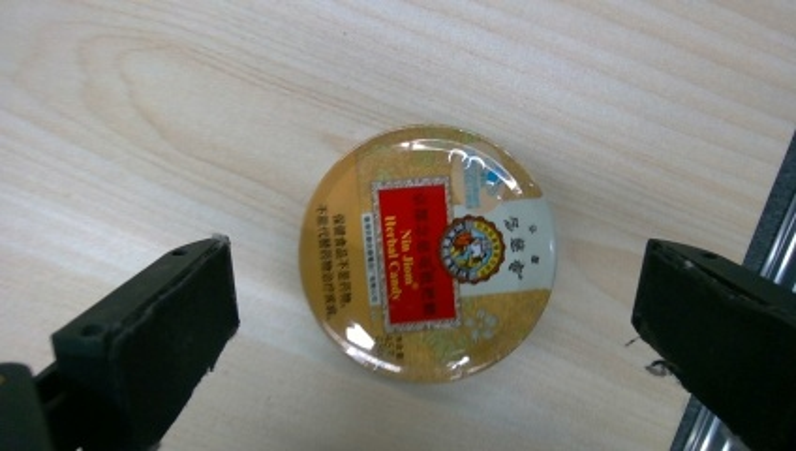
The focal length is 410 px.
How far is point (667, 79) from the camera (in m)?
0.136
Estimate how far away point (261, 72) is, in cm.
13.2
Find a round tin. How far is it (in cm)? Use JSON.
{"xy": [427, 250], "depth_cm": 10.9}
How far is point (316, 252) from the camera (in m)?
0.108
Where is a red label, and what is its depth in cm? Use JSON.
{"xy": [413, 205], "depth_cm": 10.8}
